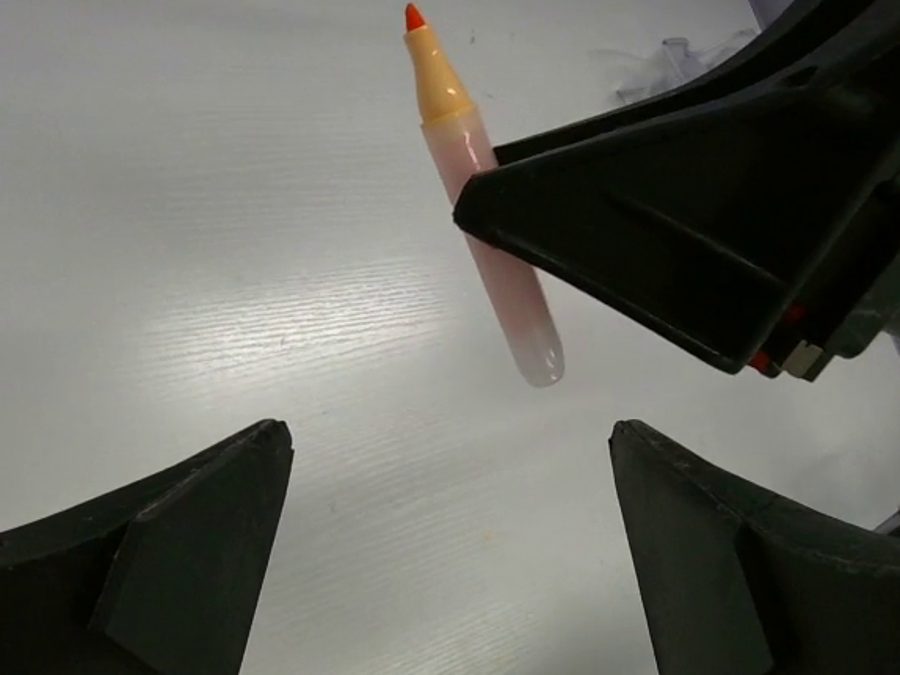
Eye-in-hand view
What forward advance puts the fingertips level with the orange pen? In millimetres, please. Leave out the unit.
54

Looking at the image, how far left or right of the fingertips is the orange pen? In millimetres, please.
right 2

